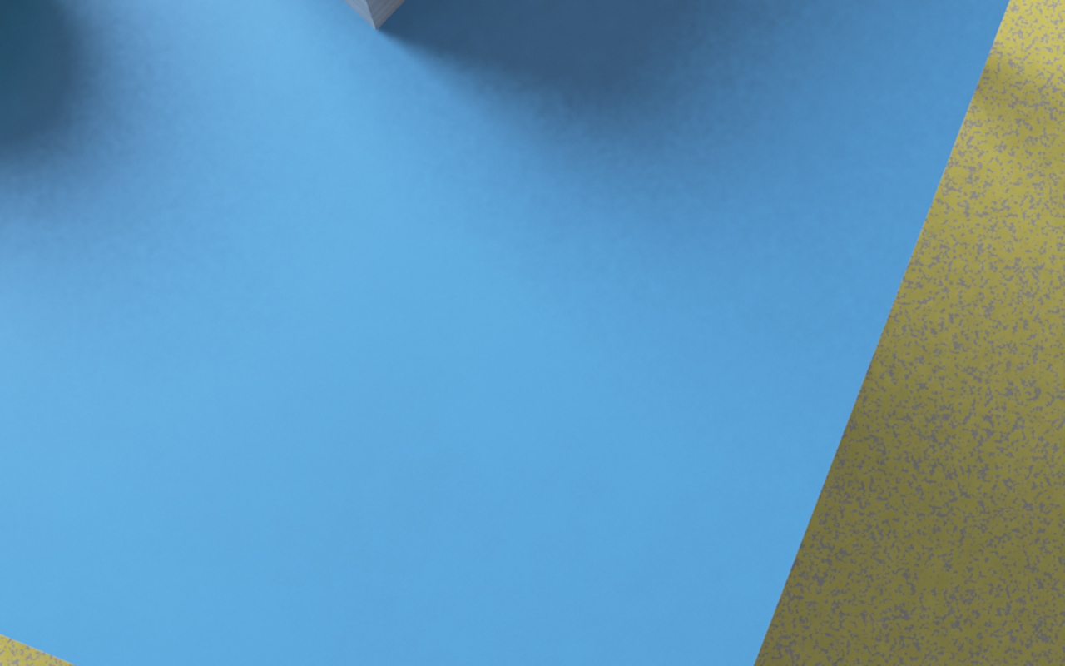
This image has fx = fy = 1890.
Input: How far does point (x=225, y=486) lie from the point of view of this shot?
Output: 42.5 cm
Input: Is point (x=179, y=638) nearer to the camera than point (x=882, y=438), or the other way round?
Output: point (x=179, y=638)
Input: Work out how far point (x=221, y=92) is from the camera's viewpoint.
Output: 43.3 cm
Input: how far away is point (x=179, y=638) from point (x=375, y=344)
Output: 7.9 cm
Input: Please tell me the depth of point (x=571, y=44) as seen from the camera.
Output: 43.4 cm
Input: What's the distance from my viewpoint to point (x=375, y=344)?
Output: 42.7 cm
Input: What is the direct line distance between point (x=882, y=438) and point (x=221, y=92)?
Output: 37.8 cm
